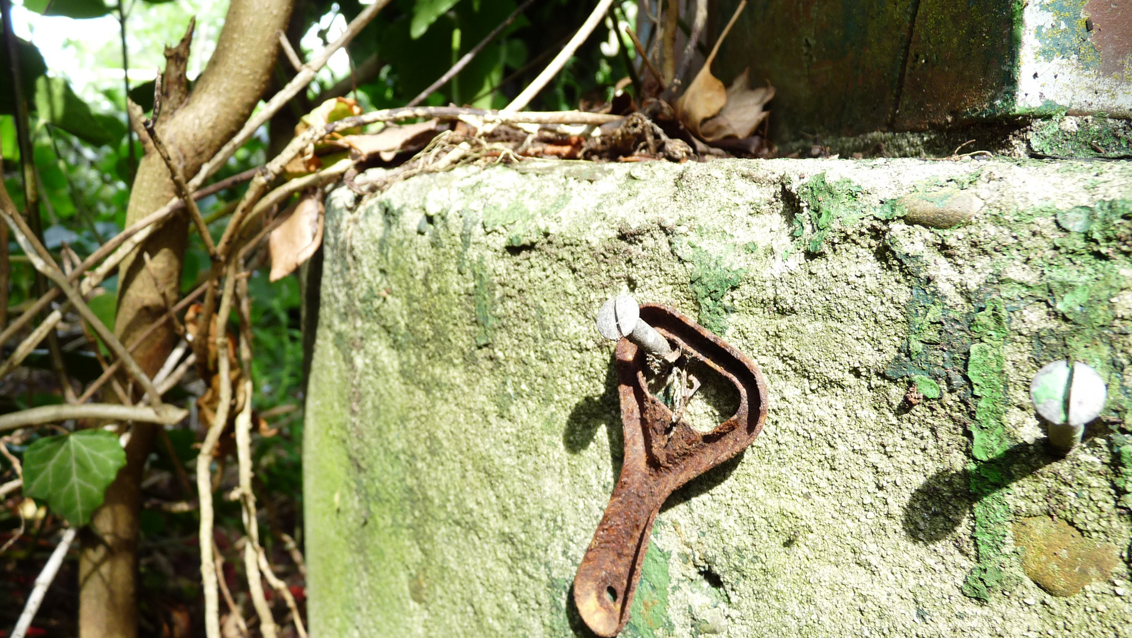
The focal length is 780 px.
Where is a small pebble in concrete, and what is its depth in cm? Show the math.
Location: (1062, 556)
Edges: (1014, 536), (1111, 575)
Size in the image = √((1111 - 1014)² + (575 - 536)²) = 105 px
True size ≈ 2.2 cm
Depth = focal length · true size / size in the image = 780 · 2.2 / 105 = 16.3 cm
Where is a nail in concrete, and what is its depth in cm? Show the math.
Location: (1067, 399)
Edges: (1065, 451), (1067, 362)
Size in the image = √((1067 - 1065)² + (451 - 362)²) = 89 px
True size ≈ 1.7 cm
Depth = focal length · true size / size in the image = 780 · 1.7 / 89 = 14.9 cm
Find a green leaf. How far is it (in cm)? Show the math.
Location: (72, 472)
Edges: (25, 494), (121, 447)
Size in the image = √((121 - 25)² + (494 - 447)²) = 107 px
True size ≈ 4.5 cm
Depth = focal length · true size / size in the image = 780 · 4.5 / 107 = 32.8 cm
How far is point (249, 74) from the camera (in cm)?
32.6
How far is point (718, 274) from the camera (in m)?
0.20
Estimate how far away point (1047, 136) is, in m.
0.20
